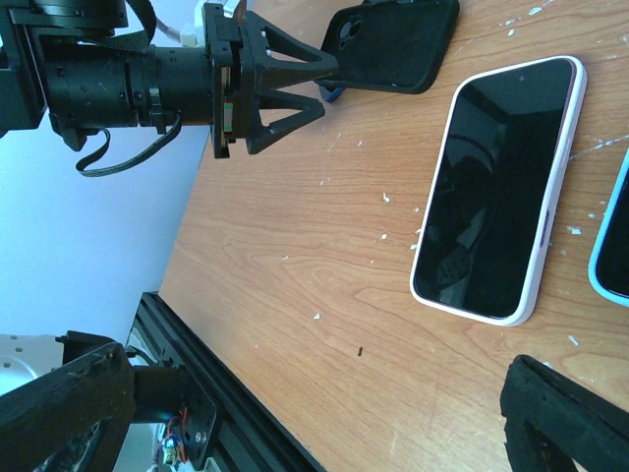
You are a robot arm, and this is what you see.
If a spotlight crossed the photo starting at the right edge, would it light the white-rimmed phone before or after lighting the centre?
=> before
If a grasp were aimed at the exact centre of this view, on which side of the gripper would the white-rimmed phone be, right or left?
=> right
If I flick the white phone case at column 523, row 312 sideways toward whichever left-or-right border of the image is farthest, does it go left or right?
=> left
